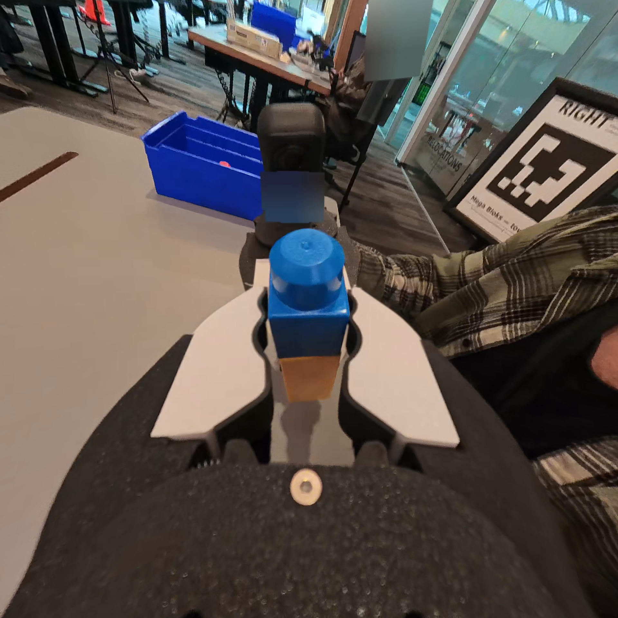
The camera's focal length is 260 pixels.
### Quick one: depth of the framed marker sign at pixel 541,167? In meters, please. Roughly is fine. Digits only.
0.56

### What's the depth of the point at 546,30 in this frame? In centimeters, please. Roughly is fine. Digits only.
260

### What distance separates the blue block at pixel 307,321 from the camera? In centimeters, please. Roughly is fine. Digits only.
10

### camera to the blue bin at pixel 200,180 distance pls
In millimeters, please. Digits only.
496

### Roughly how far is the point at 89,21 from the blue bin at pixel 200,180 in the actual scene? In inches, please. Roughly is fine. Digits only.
205

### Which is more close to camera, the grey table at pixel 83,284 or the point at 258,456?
point at 258,456

